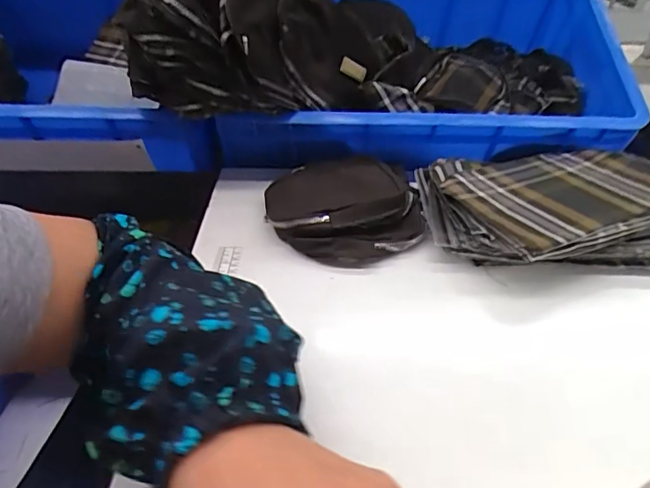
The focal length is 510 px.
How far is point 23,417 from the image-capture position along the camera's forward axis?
721 mm

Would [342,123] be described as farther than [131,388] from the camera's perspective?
Yes

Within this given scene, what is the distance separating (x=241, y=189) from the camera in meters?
0.585

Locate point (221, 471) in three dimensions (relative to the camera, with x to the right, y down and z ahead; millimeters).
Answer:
(-41, 90, 201)

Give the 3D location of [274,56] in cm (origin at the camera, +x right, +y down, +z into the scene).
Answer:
(-5.2, -19.7, 55.6)

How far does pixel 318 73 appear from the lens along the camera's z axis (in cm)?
61.9

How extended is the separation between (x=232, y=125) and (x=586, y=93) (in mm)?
515

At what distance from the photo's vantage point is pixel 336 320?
18.28 inches

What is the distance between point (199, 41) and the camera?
50.7cm

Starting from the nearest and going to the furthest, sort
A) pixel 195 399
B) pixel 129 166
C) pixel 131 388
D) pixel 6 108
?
1. pixel 195 399
2. pixel 131 388
3. pixel 6 108
4. pixel 129 166

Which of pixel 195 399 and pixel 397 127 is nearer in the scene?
pixel 195 399

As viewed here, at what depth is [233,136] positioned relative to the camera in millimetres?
603

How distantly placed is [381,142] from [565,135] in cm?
23.1

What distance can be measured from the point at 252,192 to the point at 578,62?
677 millimetres

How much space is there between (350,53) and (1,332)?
20.07 inches

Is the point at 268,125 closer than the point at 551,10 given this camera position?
Yes

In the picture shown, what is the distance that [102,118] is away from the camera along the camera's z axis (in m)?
0.563

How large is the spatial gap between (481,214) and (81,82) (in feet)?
1.812

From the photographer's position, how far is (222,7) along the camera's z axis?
50.8 centimetres

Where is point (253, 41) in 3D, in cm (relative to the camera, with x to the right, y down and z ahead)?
(-7.1, -20.2, 53.2)

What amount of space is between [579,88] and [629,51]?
15.07 inches

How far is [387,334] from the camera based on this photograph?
465mm

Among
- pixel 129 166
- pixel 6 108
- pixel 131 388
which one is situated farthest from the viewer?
pixel 129 166
